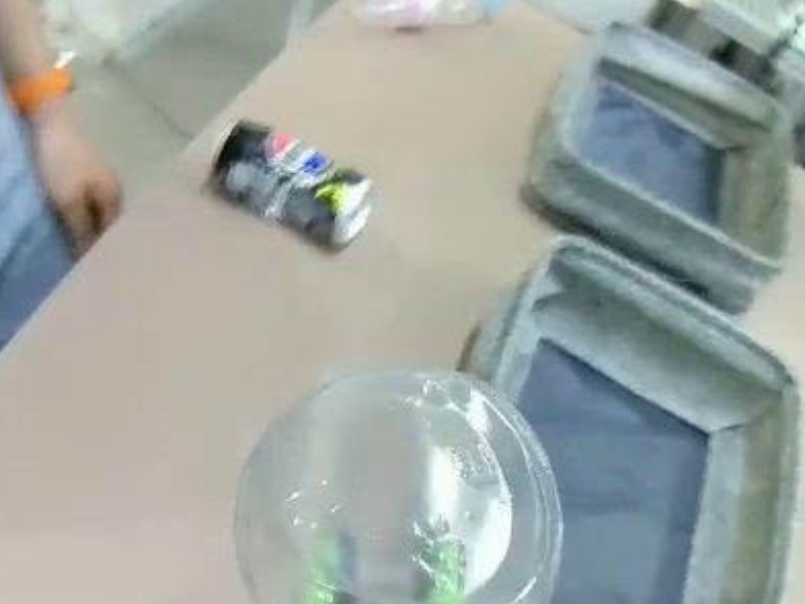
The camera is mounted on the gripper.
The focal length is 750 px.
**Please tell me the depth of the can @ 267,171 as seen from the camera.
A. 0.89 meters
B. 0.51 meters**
B.

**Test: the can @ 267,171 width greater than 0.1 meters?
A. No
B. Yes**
A.

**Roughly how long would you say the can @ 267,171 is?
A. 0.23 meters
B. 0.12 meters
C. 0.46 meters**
B.

